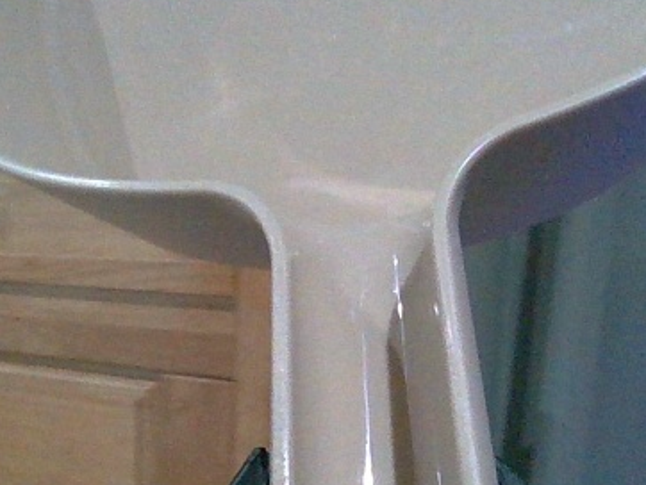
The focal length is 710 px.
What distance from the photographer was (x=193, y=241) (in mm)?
138

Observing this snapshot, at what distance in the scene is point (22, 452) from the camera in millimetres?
581

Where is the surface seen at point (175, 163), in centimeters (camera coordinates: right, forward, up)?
(-4.5, 22.2, 2.4)

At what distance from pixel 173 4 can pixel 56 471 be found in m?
0.456

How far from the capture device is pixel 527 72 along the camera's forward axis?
19.5 centimetres

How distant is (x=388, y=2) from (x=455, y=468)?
0.543ft

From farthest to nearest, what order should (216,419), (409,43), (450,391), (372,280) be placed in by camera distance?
(216,419) > (409,43) > (372,280) > (450,391)

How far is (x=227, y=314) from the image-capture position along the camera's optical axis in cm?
54.2

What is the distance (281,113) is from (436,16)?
52mm

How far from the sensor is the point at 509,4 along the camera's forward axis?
0.203m

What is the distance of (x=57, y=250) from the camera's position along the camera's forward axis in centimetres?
58.0

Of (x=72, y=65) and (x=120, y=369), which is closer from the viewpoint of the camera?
(x=72, y=65)

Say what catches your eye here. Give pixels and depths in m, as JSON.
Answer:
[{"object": "dustpan", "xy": [331, 49], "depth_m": 0.218}]

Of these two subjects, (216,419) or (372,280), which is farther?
(216,419)

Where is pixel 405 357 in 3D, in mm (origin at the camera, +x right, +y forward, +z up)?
(13, 109, -18)

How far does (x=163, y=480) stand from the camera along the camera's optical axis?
1.820ft

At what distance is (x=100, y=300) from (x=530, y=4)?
0.450 metres

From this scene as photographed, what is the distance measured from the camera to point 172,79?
0.776 ft
